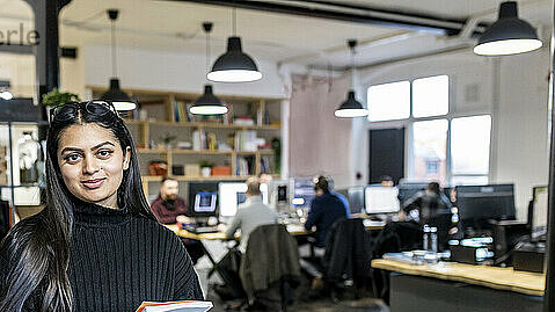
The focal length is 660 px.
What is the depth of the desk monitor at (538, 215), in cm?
458.2
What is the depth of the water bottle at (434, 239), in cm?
500.4
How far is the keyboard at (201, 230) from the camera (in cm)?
725.8
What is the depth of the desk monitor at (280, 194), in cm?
858.6
